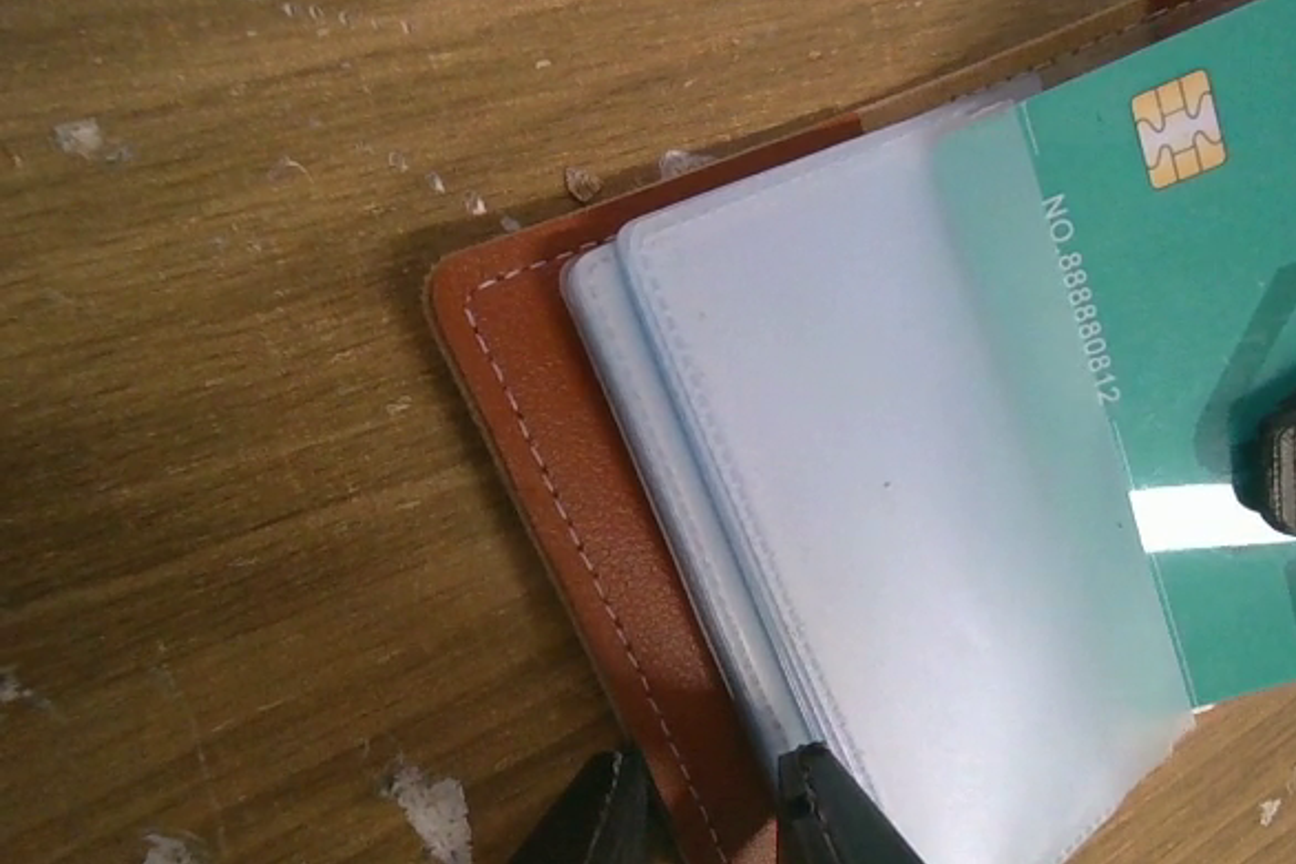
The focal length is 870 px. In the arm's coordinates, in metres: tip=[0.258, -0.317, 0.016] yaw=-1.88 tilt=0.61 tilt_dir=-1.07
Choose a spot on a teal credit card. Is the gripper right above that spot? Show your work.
Teal credit card: pixel (1239, 264)
Where the gripper would land: (704, 798)
Gap right in the image: about 0.061 m
Gap up in the image: about 0.060 m
Image right, in the arm's axes = (cos(yaw), sin(yaw)) = (cos(-1.88), sin(-1.88)) = (-0.304, -0.953)
Image up, in the arm's axes = (-sin(yaw), cos(yaw)) = (0.953, -0.304)
Move = gap right * image right + gap up * image up = 0.061 * (-0.304, -0.953) + 0.060 * (0.953, -0.304) = (0.039, -0.076) m
New position = tip + move = (0.258, -0.317) + (0.039, -0.076) = (0.297, -0.393) m
Length of the move = sqrt(0.039^2 + (-0.076)^2) = 0.085 m
Lined up (within 0.02 m)? 0.085 >= 0.02, so no
